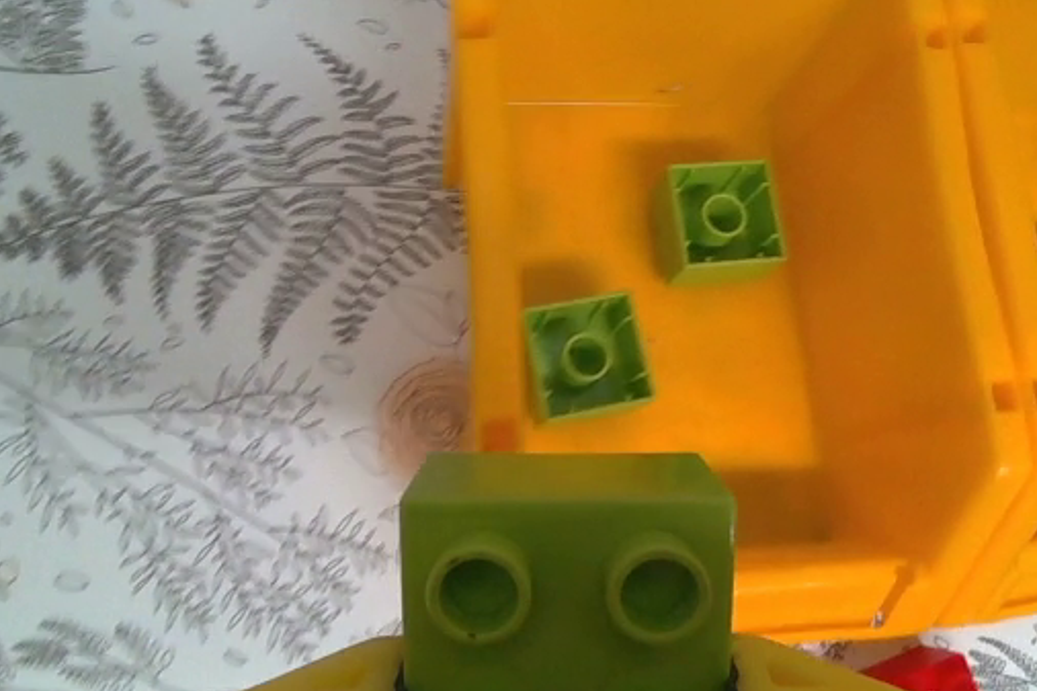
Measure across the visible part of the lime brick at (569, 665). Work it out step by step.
Physical span ≈ 3.3 cm
Endpoints: (404, 665), (732, 665)
Span in the image = 732 - 404 = 328 px
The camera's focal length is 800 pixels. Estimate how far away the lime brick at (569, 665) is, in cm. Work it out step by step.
Depth = focal length · physical span / span in the image = 800 · 3.3 / 328 = 8.0 cm
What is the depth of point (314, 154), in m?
0.242
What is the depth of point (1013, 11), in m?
0.224
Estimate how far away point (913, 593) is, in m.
0.197
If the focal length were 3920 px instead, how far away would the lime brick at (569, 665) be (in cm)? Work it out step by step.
Depth = focal length · physical span / span in the image = 3920 · 3.3 / 328 = 39.4 cm
